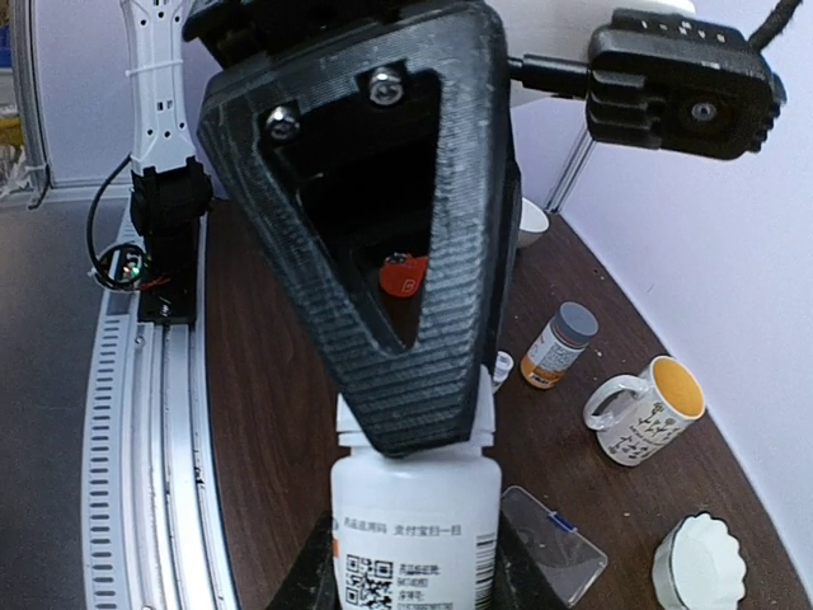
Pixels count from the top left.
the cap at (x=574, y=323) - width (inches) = 2.0
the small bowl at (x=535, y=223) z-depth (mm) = 705
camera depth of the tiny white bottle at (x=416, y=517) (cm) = 6.0
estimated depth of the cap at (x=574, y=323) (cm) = 45.4
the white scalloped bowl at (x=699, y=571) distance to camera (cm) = 36.1
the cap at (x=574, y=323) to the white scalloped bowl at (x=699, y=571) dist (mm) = 347
